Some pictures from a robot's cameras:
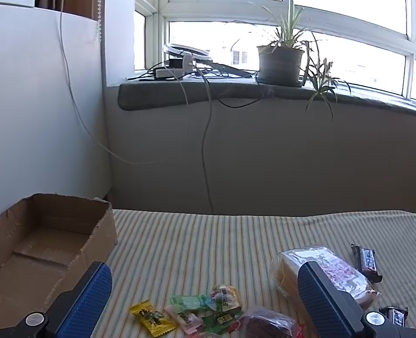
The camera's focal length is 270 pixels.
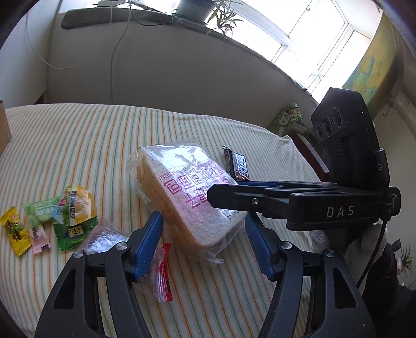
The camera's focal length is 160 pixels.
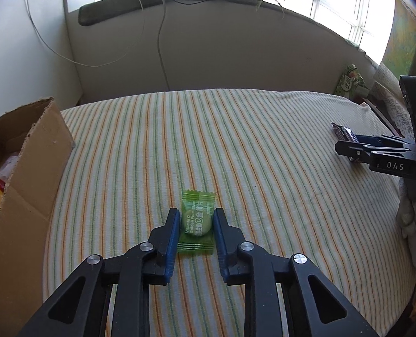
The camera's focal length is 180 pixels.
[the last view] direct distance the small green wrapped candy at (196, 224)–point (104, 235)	7 cm
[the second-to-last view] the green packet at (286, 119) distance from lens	80 cm
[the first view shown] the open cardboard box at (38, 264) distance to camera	29 cm
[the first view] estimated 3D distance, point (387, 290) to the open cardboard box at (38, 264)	47 cm
